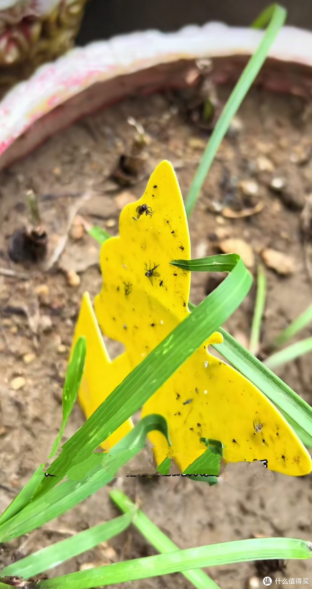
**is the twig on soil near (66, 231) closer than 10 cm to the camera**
no

